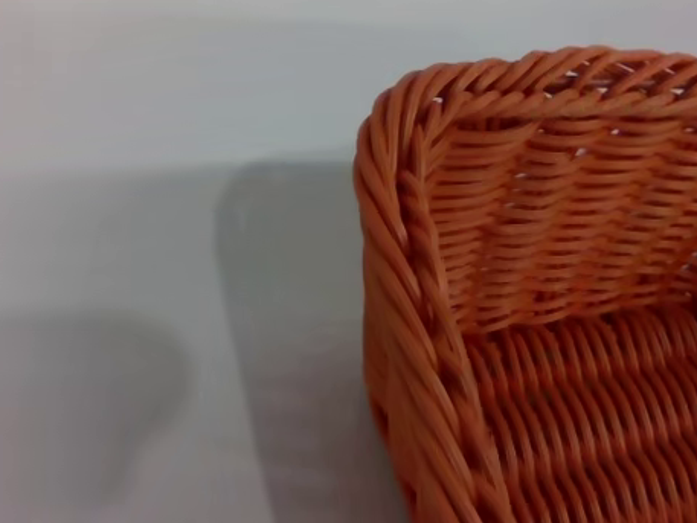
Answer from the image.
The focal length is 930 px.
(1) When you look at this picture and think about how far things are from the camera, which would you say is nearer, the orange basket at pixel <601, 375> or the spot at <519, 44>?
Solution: the orange basket at pixel <601, 375>
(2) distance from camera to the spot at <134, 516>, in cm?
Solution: 23.3 cm
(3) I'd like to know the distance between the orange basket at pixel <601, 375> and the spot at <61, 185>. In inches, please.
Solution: 6.8 in
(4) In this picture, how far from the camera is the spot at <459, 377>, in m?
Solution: 0.178 m
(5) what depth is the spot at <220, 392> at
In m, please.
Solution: 0.257 m
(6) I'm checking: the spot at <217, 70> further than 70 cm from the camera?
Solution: no
